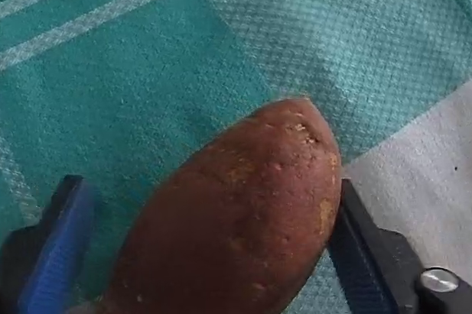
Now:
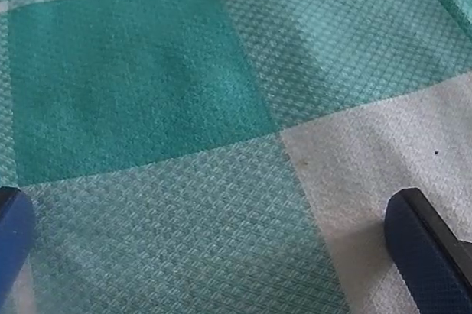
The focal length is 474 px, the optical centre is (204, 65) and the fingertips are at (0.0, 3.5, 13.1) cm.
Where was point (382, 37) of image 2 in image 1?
[398, 45]
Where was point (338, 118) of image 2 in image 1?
[373, 155]
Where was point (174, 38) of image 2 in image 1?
[194, 94]
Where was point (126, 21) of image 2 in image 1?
[131, 77]
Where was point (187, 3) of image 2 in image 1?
[192, 38]
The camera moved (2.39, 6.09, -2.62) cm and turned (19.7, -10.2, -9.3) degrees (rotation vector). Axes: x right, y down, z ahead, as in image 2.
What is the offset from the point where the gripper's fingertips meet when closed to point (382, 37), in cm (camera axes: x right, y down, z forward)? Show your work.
Match in image 1: (398, 45)
Lens distortion: noticeable, but triangulation still works here
Corrected for the turn = (398, 45) rotated by (-19.7, 10.2, 9.3) degrees = (508, 265)
Disparity in y = 265 - 37 = 228 px
Pixels from centre = 265 - 65 = 200 px
Depth = (focal length * move down - pixels from centre * move ahead) / disparity = (474 * 6.09 - 200 * (-2.62)) / 228 = (2886.66 - (-524)) / 228 = 3410.66 / 228 = 15.0 cm
Right of the camera: about 5.9 cm
Down from the camera: about -1.0 cm
From the fingertips = (right, down, depth) - fingertips = (5.9, -1.0, 15.0) - (0.0, 3.5, 13.1) = (5.9, -4.5, 1.9) cm
Between the fingers? no
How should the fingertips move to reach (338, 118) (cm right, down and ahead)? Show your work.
Match in image 1: (373, 155)
Lens distortion: noticeable, but triangulation still works here
Corrected for the turn = (373, 155) rotated by (-19.7, 10.2, 9.3) degrees = (476, 405)
Disparity in y = 405 - 118 = 287 px
Pixels from centre = 405 - 65 = 340 px
Depth = (focal length * move down - pixels from centre * move ahead) / disparity = (474 * 6.09 - 340 * (-2.62)) / 287 = (2886.66 - (-890.8)) / 287 = 3777.46 / 287 = 13.2 cm
Right of the camera: about 3.9 cm
Down from the camera: about 1.5 cm
From the fingertips = (right, down, depth) - fingertips = (3.9, 1.5, 13.2) - (0.0, 3.5, 13.1) = (3.9, -2.0, 0.1) cm
Between the fingers? no
